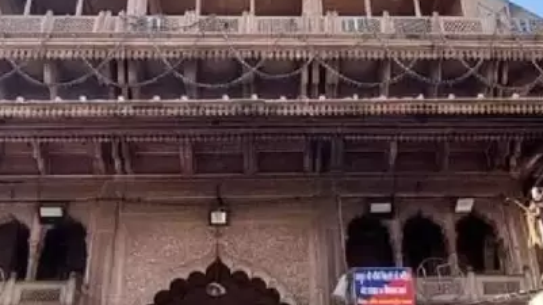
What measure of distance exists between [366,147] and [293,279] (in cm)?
246

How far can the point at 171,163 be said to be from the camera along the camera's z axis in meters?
11.6

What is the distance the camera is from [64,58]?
12422 mm

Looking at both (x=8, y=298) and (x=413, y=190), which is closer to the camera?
(x=8, y=298)

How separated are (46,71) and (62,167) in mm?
2040

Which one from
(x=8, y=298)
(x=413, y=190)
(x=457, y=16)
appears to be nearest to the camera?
(x=8, y=298)

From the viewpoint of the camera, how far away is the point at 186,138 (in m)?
10.9

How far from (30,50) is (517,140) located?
27.2 ft

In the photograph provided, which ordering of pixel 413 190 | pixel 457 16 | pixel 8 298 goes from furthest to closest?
pixel 457 16 > pixel 413 190 > pixel 8 298

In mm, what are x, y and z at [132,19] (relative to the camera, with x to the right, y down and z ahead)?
(-2610, -2481, 13077)

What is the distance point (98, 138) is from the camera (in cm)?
1081

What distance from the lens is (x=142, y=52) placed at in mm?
12465

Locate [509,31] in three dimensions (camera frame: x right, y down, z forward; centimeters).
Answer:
(424, -216, 1321)

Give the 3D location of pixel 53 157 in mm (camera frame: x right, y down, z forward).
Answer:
(-3594, 87, 11404)

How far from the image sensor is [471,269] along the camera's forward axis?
37.5ft

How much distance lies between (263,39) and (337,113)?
2755 mm

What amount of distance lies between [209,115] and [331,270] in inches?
119

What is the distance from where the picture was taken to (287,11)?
52.1 feet

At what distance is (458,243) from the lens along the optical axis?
1242cm

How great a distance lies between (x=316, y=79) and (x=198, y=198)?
129 inches

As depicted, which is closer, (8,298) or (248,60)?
(8,298)

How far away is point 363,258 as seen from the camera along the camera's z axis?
12337 mm
